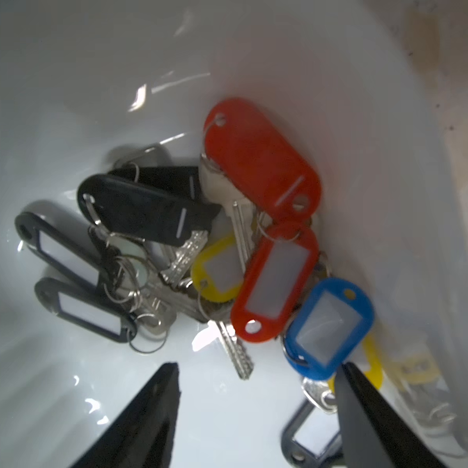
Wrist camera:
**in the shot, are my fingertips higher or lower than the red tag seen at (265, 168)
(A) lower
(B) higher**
(A) lower

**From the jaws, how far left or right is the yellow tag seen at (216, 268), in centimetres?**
Left: 1.2 centimetres.

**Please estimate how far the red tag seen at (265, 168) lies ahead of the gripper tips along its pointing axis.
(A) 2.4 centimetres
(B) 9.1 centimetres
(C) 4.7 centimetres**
(A) 2.4 centimetres

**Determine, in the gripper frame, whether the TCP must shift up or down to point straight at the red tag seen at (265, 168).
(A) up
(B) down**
(A) up

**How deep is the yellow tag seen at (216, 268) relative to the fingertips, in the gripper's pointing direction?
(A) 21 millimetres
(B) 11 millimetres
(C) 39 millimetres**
(A) 21 millimetres

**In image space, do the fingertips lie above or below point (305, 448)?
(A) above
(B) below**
(A) above

